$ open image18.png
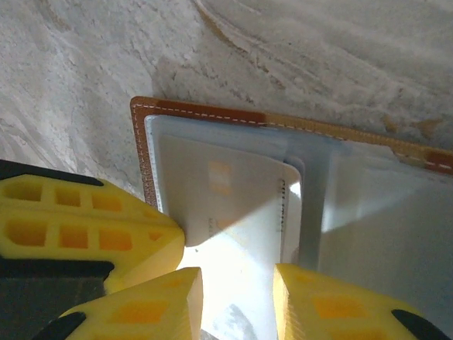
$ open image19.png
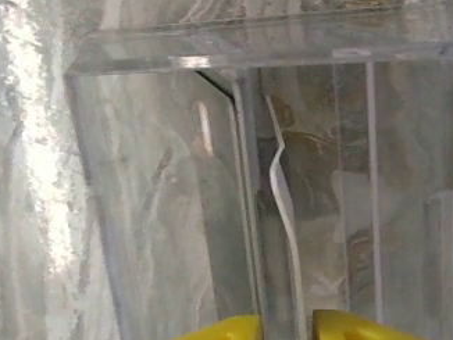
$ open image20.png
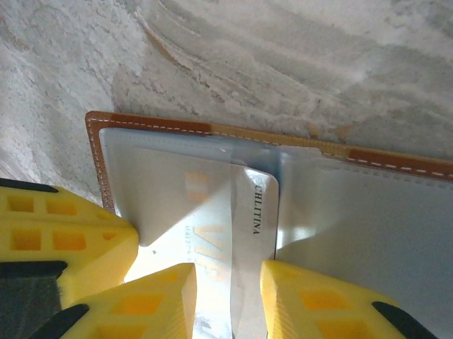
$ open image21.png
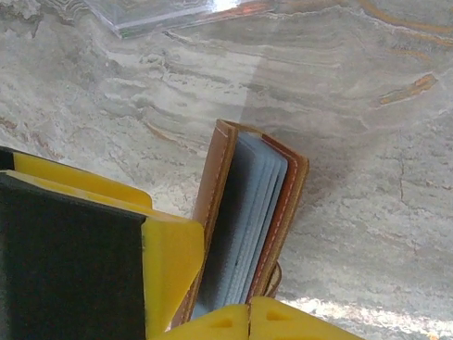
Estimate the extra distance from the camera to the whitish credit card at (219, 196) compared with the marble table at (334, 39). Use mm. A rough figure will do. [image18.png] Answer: 29 mm.
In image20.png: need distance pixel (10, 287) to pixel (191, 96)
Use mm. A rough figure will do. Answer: 74 mm.
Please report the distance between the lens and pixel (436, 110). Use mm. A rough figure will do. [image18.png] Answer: 64 mm.
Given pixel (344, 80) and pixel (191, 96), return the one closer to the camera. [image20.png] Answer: Pixel (344, 80).
